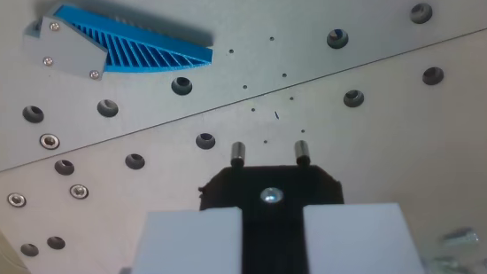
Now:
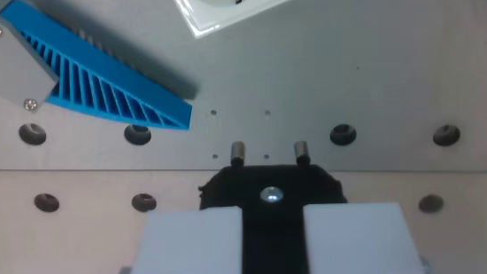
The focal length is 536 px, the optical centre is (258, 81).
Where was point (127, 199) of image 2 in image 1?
[192, 143]
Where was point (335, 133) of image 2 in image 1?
[330, 39]
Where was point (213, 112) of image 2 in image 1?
[231, 50]
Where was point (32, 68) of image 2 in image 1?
[87, 47]
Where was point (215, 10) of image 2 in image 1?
out of view
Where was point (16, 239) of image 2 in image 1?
[121, 199]
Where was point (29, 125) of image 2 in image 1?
[103, 102]
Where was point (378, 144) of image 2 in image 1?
[368, 38]
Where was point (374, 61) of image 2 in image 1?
out of view
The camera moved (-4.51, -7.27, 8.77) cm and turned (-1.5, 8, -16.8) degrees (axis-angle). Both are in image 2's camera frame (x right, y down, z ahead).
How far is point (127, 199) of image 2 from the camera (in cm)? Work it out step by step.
In image 1: (192, 143)
Lens distortion: small
With the camera's turn undone = (192, 143) rotated by (1.5, -8, 16.8) degrees = (102, 97)
Shift in y = 97 - 199 = -102 px
Pixels from centre = 97 - 81 = 16 px
Depth = (focal length × move down - pixels from centre × move ahead) / shift = (536 × (-7.27) - 16 × 8.77) / (-102) = (-3896.72 - 140.32) / (-102) = -4037.04 / (-102) = 39.6 cm
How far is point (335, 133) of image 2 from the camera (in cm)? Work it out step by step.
In image 1: (330, 39)
Lens distortion: small
With the camera's turn undone = (330, 39) rotated by (1.5, -8, 16.8) degrees = (267, 37)
Shift in y = 37 - 133 = -96 px
Pixels from centre = 37 - 81 = -44 px
Depth = (focal length × move down - pixels from centre × move ahead) / shift = (536 × (-7.27) - (-44) × 8.77) / (-96) = (-3896.72 - (-385.88)) / (-96) = -3510.84 / (-96) = 36.6 cm
